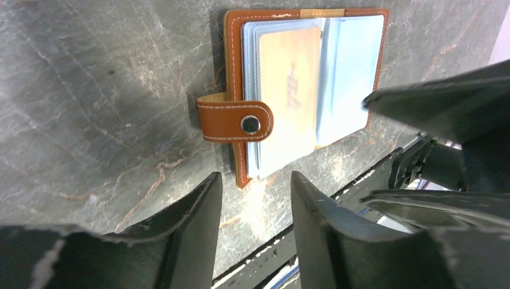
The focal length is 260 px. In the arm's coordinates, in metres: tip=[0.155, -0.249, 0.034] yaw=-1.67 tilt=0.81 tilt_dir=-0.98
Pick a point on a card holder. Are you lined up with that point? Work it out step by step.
Card holder: at (236, 118)
Spot straight below the gripper: (238, 166)
Offset right in the image ≈ -0.010 m
Offset up in the image ≈ 0.036 m
Image right, in the arm's axes = (cos(yaw), sin(yaw)) = (cos(-1.67), sin(-1.67)) = (-0.099, -0.995)
Image up, in the arm's axes = (-sin(yaw), cos(yaw)) = (0.995, -0.099)
Move = offset right × image right + offset up × image up = -0.010 × (-0.099, -0.995) + 0.036 × (0.995, -0.099) = (0.037, 0.006) m
New position = tip + move = (0.155, -0.249) + (0.037, 0.006) = (0.192, -0.243) m
Length of the move = √(0.037² + 0.006²) = 0.037 m
Lined up (within 0.02 m)? 0.037 ≥ 0.02, so no
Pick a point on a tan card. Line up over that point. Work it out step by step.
Tan card: at (289, 48)
Spot straight below the gripper: (238, 166)
Offset right in the image ≈ 0.036 m
Offset up in the image ≈ 0.068 m
Image right, in the arm's axes = (cos(yaw), sin(yaw)) = (cos(-1.67), sin(-1.67)) = (-0.099, -0.995)
Image up, in the arm's axes = (-sin(yaw), cos(yaw)) = (0.995, -0.099)
Move = offset right × image right + offset up × image up = 0.036 × (-0.099, -0.995) + 0.068 × (0.995, -0.099) = (0.064, -0.043) m
New position = tip + move = (0.155, -0.249) + (0.064, -0.043) = (0.219, -0.292) m
Length of the move = √(0.064² + (-0.043)²) = 0.077 m
Already lined up (within 0.02 m)? 0.077 ≥ 0.02, so no
